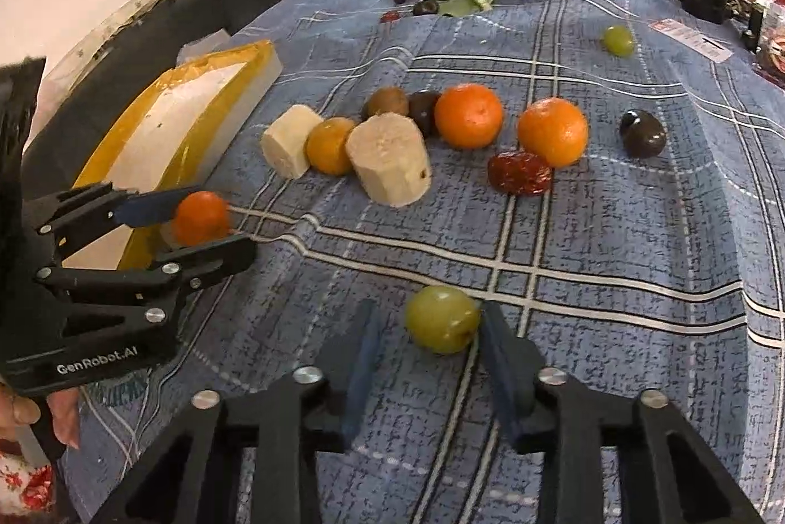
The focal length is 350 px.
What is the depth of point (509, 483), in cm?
8.5
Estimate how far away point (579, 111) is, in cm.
14.7
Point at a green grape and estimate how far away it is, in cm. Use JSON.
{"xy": [443, 319], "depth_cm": 10.6}
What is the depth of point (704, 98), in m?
0.17
